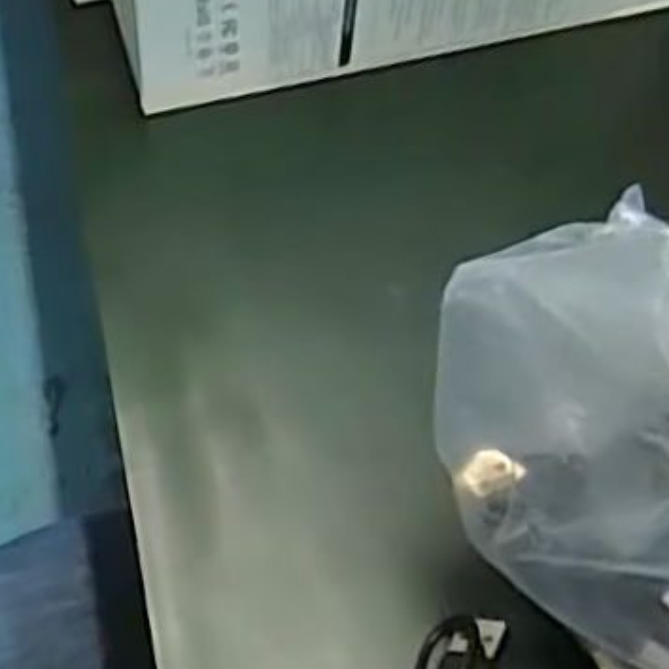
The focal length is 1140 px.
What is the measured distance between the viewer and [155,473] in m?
0.308

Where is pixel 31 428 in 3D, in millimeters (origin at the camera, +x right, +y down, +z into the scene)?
(-309, 95, 1131)

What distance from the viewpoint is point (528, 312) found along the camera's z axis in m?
0.240

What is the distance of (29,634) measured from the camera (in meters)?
0.497

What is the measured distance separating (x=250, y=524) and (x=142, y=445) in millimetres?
37

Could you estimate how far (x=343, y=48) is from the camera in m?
0.388

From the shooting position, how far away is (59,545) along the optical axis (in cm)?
54.9

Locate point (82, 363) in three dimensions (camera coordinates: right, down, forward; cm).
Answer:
(-26.5, 3.1, 117.6)

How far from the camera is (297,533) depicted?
0.315m

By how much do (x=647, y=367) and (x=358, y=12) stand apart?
17.8 centimetres

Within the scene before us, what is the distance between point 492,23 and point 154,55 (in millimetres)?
116

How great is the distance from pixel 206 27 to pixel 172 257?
0.238 feet

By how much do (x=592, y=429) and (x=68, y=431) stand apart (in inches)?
36.90

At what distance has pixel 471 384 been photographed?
0.249m

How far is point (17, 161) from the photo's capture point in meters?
1.307

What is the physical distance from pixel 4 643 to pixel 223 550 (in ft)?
0.770

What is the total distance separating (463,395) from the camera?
25.0 centimetres

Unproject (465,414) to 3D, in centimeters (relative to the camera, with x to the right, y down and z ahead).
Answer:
(2.8, 1.8, 25.3)
